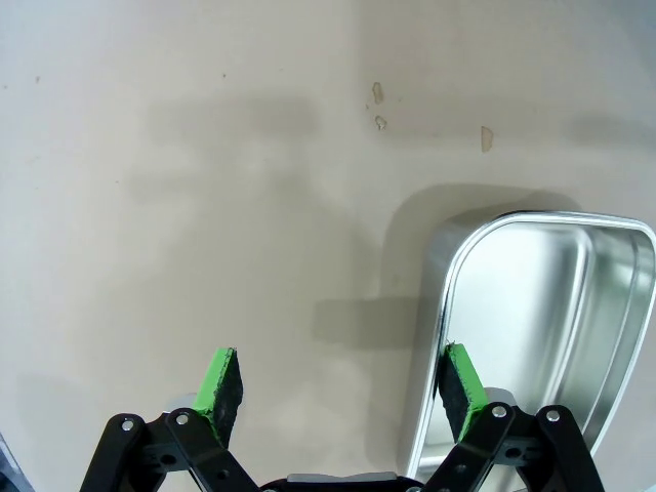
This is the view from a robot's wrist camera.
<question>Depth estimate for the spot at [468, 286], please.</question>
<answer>18.2 centimetres from the camera.</answer>
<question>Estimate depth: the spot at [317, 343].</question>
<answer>Approximately 18.8 centimetres.</answer>
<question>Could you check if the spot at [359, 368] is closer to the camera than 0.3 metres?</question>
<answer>Yes</answer>
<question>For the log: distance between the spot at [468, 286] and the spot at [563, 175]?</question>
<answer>Roughly 8.1 centimetres.</answer>
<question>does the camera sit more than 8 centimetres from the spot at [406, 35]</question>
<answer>Yes</answer>
